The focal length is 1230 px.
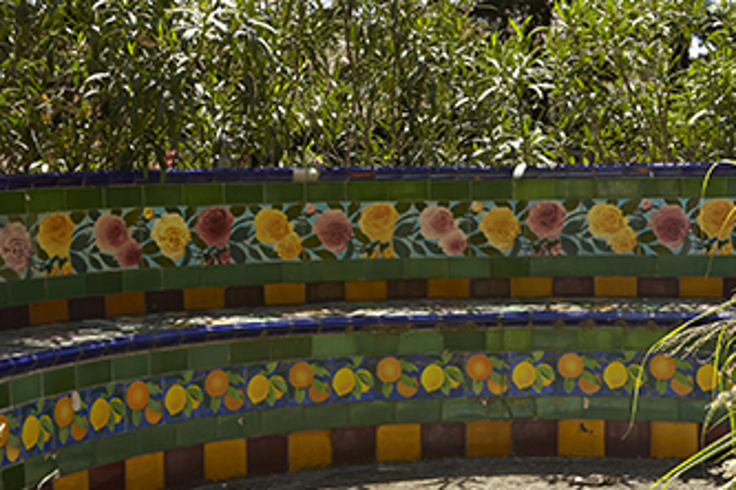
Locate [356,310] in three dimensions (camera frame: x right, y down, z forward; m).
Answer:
(-0.04, 0.26, 4.99)

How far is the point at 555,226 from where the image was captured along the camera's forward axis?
214 inches

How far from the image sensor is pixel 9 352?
393 centimetres

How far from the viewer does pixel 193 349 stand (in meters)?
4.31

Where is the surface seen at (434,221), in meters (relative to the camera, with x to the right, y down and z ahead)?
(0.29, -0.10, 5.43)

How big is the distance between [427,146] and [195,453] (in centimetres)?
224

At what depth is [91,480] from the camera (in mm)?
4006

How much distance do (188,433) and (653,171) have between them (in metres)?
2.34

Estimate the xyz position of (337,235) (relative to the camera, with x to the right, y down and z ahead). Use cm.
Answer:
(-13, -4, 533)

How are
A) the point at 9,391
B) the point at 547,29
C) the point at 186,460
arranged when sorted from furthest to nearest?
the point at 547,29, the point at 186,460, the point at 9,391

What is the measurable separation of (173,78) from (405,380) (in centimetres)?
146

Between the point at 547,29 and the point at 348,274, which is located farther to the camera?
the point at 547,29

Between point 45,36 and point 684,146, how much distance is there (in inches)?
124

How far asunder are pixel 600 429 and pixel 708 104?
1.93 metres

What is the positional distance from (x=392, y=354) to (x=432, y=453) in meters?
0.42

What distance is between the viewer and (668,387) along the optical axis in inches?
188

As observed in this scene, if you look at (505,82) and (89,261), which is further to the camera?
(505,82)

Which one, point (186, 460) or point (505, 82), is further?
point (505, 82)

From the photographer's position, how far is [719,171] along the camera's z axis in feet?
17.9

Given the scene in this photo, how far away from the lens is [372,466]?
459 centimetres

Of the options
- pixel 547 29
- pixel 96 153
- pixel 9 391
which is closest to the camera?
pixel 9 391

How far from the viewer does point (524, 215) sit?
5434 mm

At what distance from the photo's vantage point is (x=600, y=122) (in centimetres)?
614
